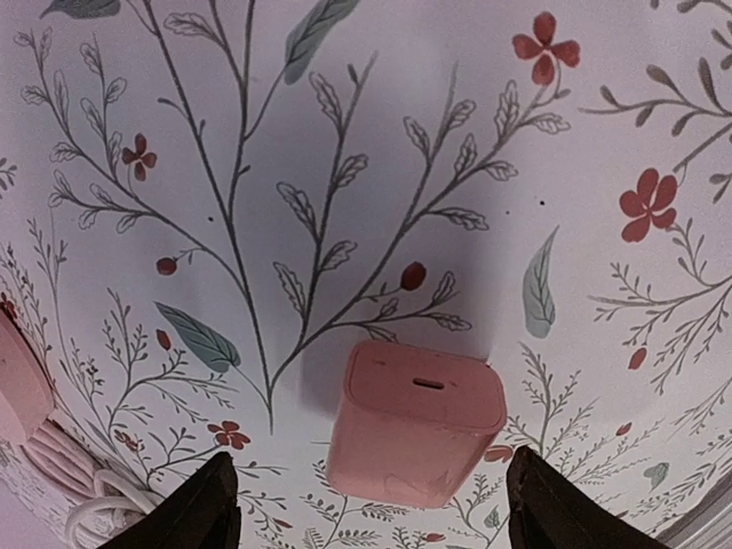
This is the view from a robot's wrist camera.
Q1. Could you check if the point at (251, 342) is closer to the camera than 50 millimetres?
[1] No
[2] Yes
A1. 1

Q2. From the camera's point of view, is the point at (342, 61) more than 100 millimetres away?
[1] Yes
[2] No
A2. 2

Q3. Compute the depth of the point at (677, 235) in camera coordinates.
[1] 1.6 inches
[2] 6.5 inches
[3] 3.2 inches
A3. 3

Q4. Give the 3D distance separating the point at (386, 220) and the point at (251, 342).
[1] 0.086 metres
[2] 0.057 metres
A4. 2

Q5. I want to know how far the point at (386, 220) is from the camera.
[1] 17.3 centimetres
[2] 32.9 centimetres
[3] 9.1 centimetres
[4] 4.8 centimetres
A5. 3

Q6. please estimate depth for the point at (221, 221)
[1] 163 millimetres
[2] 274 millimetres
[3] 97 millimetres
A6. 3

